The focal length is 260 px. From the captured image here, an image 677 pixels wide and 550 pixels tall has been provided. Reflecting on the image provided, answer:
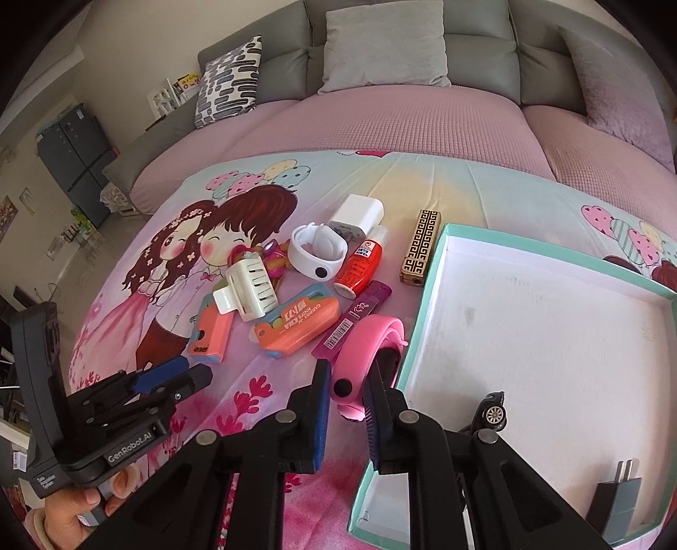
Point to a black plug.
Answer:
(613,493)

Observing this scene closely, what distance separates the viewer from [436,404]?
0.155 m

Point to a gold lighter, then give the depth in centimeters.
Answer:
(419, 248), 21.2 centimeters

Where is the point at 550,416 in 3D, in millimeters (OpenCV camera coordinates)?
(144, 82, 124)

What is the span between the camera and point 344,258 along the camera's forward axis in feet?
0.712

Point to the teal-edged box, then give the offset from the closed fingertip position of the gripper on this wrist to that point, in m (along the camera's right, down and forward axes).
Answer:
[427,300], offset (0.057, -0.035, 0.044)

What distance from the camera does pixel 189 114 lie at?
972mm

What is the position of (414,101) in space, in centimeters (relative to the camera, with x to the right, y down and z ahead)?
(16.0, -44.7, 45.0)

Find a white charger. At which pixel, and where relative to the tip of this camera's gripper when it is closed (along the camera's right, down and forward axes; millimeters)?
(355, 213), offset (11, -118, 110)

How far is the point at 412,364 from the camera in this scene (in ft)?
0.560

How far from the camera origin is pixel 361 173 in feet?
1.016

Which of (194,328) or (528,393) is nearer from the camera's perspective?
(528,393)

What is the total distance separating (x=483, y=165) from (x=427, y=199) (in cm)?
12.0

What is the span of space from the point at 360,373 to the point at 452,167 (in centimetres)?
30.0

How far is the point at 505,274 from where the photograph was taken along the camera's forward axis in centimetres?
18.9

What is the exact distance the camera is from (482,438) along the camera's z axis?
61 millimetres

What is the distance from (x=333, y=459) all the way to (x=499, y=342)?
144 mm

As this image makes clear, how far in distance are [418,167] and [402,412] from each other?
31.0 cm

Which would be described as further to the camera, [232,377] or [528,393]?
[232,377]

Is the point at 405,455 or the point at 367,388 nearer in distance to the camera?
the point at 405,455

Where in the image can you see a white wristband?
[315,251]

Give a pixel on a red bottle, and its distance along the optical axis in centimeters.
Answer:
(360, 266), 21.4 centimeters

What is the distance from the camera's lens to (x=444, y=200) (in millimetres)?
252
